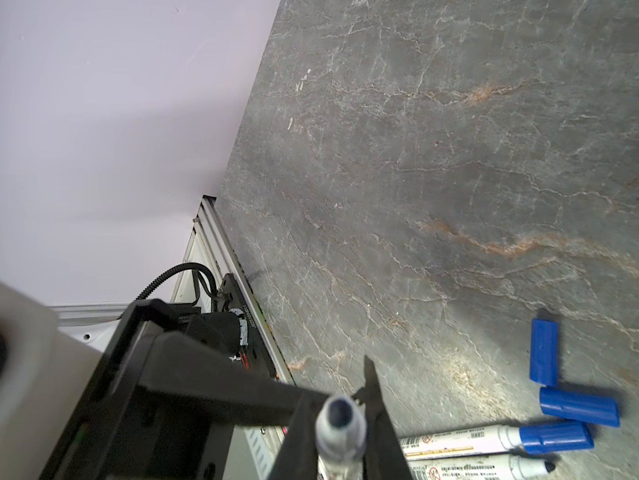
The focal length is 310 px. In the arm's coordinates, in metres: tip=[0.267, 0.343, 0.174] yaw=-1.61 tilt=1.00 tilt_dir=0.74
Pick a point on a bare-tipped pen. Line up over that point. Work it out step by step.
Bare-tipped pen: at (478, 469)
Spot straight below the gripper: (516, 346)
Error right in the image ≈ -0.025 m
Error up in the image ≈ -0.073 m
Image right, in the arm's axes = (cos(yaw), sin(yaw)) = (cos(-1.61), sin(-1.61)) = (-0.039, -0.999)
Image up, in the arm's axes = (-sin(yaw), cos(yaw)) = (0.999, -0.039)
Move = error right × image right + error up × image up = -0.025 × (-0.039, -0.999) + (-0.073) × (0.999, -0.039) = (-0.072, 0.028) m
Goal = tip + move = (0.267, 0.343) + (-0.072, 0.028) = (0.195, 0.371) m
Distance to move = √((-0.072)² + 0.028²) = 0.077 m
Lined up before the move (within 0.02 m)? 0.077 ≥ 0.02, so no
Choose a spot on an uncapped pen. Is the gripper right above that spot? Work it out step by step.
Uncapped pen: at (340, 428)
Spot straight below the gripper: (516, 346)
Error right in the image ≈ 0.021 m (as if seen from straight overhead; perspective puts the point's pixel left of the landing spot)
Error up in the image ≈ 0.006 m (as if seen from straight overhead; perspective puts the point's pixel below the landing spot)
Image right, in the arm's axes = (cos(yaw), sin(yaw)) = (cos(-1.61), sin(-1.61)) = (-0.039, -0.999)
Image up, in the arm's axes = (-sin(yaw), cos(yaw)) = (0.999, -0.039)
Move = error right × image right + error up × image up = 0.021 × (-0.039, -0.999) + 0.006 × (0.999, -0.039) = (0.005, -0.021) m
Goal = tip + move = (0.267, 0.343) + (0.005, -0.021) = (0.272, 0.322) m
Distance to move = √(0.005² + (-0.021)²) = 0.022 m
Lined up (within 0.02 m)? 0.022 ≥ 0.02, so no
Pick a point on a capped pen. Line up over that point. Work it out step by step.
Capped pen: at (557, 438)
Spot straight below the gripper: (516, 346)
Error right in the image ≈ 0.021 m
Error up in the image ≈ -0.042 m
Image right, in the arm's axes = (cos(yaw), sin(yaw)) = (cos(-1.61), sin(-1.61)) = (-0.039, -0.999)
Image up, in the arm's axes = (-sin(yaw), cos(yaw)) = (0.999, -0.039)
Move = error right × image right + error up × image up = 0.021 × (-0.039, -0.999) + (-0.042) × (0.999, -0.039) = (-0.043, -0.019) m
Goal = tip + move = (0.267, 0.343) + (-0.043, -0.019) = (0.224, 0.324) m
Distance to move = √((-0.043)² + (-0.019)²) = 0.047 m
Lined up before the move (within 0.02 m)? 0.047 ≥ 0.02, so no
